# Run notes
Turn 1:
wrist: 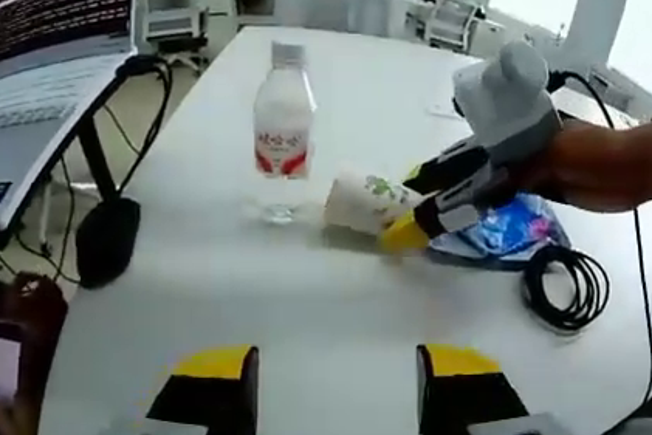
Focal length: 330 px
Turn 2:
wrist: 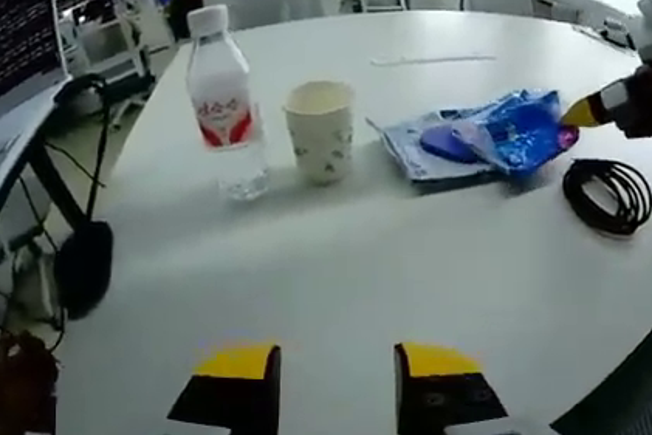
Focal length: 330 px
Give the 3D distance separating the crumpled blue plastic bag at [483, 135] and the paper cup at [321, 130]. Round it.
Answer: Approx. 15 cm
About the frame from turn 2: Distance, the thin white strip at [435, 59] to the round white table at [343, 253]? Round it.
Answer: Approx. 51 cm
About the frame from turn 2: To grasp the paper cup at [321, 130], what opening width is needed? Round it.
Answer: Approx. 5 cm
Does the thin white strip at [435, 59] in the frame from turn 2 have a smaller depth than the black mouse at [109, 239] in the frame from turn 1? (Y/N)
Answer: N
